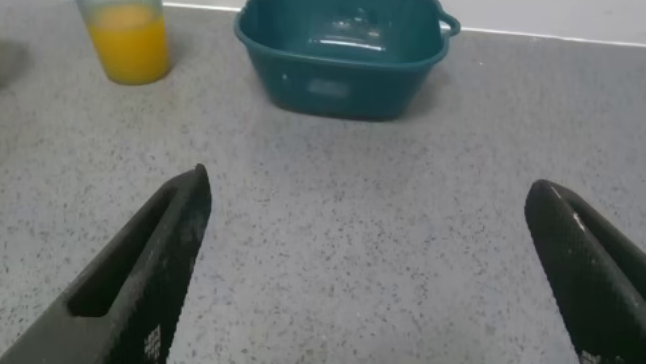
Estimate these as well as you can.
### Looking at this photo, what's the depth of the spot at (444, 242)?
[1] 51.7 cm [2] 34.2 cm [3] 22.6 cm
2

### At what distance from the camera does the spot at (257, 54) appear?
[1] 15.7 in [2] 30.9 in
1

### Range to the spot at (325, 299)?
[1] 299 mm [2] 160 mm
1

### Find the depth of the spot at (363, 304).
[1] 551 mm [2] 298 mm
2

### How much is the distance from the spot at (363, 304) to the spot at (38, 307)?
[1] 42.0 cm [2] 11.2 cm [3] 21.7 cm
3

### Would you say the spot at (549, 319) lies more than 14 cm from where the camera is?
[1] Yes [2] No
1

